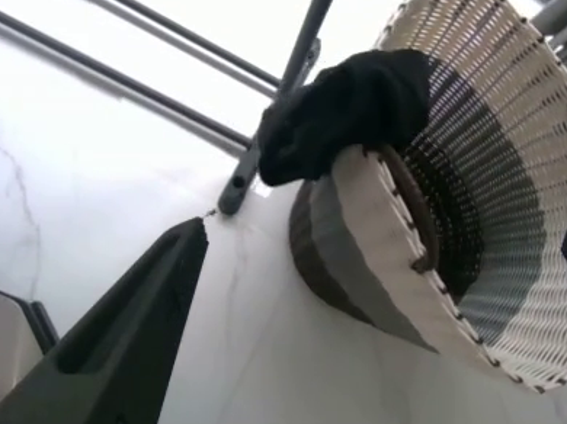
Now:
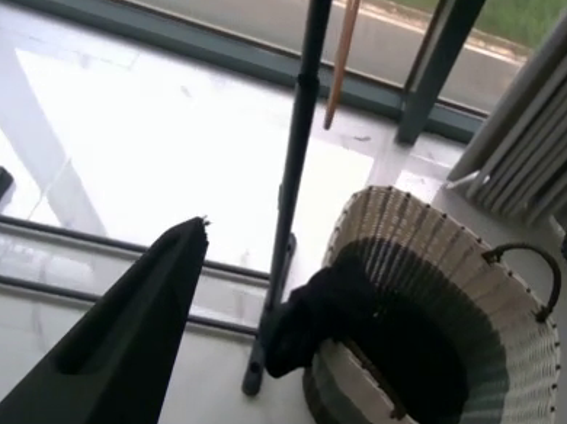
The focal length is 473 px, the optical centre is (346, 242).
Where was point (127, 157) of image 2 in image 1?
out of view
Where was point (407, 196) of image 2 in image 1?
[500, 0]
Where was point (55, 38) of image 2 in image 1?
out of view
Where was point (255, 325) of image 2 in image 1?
[251, 133]
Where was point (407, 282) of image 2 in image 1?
[448, 127]
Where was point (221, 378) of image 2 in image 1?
[197, 184]
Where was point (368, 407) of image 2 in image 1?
[377, 251]
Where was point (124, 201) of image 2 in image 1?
out of view
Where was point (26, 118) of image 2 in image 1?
out of view
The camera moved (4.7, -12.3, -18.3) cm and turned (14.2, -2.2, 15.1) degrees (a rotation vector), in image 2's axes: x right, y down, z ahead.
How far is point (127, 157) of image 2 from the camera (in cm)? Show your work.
In image 1: out of view, so can't triangulate
Depth ≈ 125.0 cm
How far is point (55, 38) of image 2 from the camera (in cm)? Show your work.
In image 1: out of view, so can't triangulate
Depth ≈ 136.2 cm
